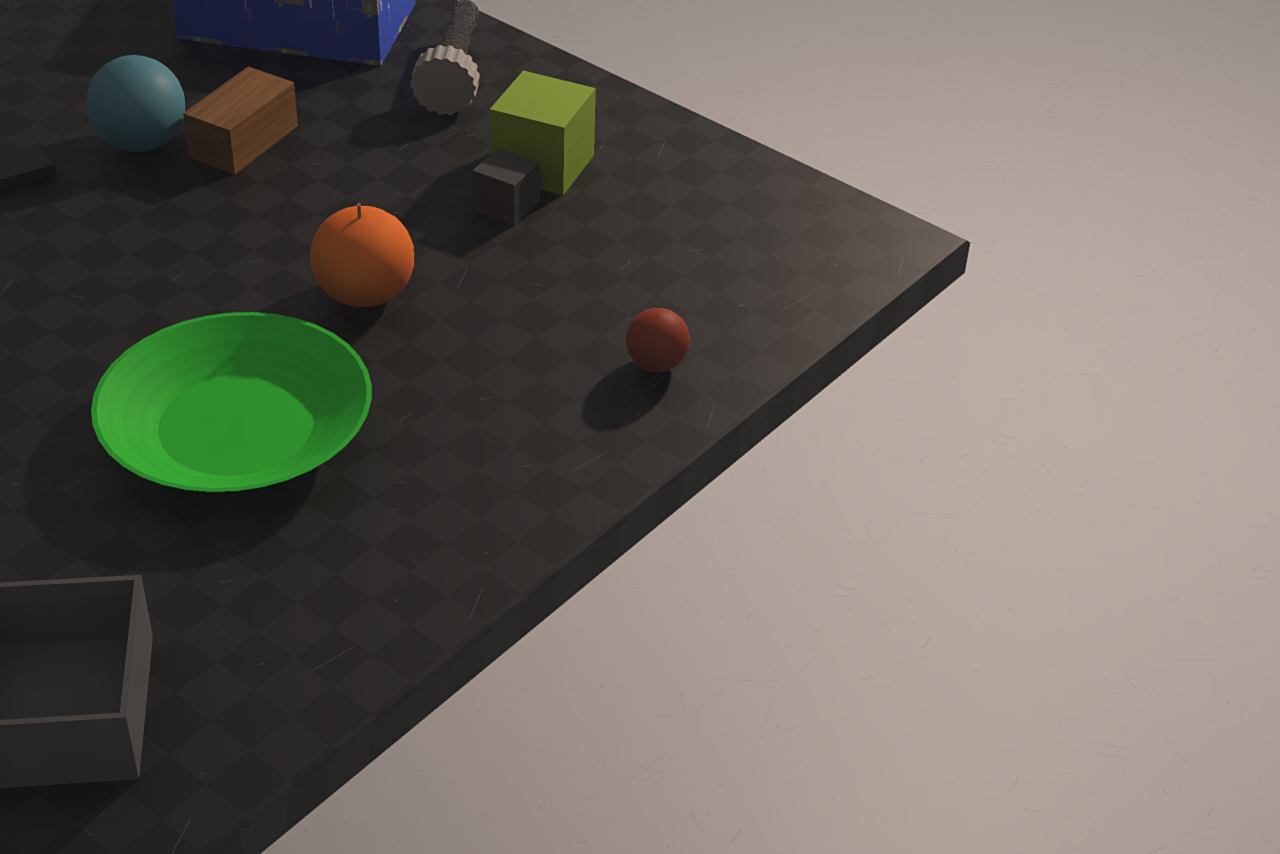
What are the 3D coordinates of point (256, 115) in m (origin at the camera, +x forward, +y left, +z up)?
(1.362, 0.267, 0.217)

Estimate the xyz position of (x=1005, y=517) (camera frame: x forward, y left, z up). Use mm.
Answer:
(2202, -412, -102)

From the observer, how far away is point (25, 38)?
1.489 m

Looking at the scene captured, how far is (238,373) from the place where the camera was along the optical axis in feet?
3.924

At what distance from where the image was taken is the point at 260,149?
4.529 feet

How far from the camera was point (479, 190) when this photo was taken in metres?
1.327

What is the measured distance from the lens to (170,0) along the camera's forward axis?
154.0 cm

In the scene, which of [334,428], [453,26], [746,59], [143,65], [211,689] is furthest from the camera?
[746,59]

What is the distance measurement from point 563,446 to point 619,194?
0.266m

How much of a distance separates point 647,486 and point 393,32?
1.732 ft

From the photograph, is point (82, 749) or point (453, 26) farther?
point (453, 26)

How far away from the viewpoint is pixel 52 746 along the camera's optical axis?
0.944 metres

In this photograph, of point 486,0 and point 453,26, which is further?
point 486,0

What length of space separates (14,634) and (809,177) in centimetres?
64.5

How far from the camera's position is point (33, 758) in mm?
948

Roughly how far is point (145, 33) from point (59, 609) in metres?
0.634

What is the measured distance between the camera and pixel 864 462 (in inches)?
89.09
